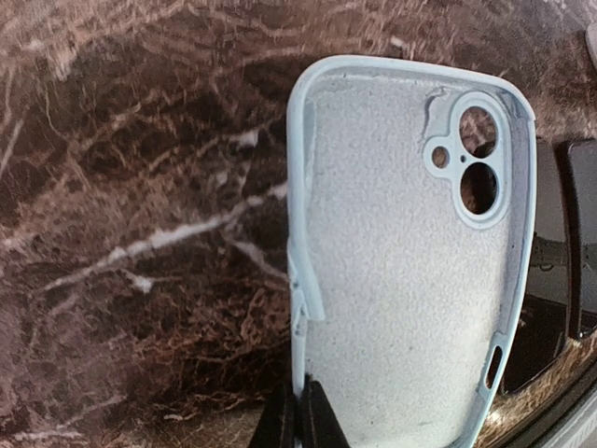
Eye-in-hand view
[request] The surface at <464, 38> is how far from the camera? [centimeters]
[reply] 15.1
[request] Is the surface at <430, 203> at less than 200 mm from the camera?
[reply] yes
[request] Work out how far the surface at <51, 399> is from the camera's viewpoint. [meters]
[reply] 0.104
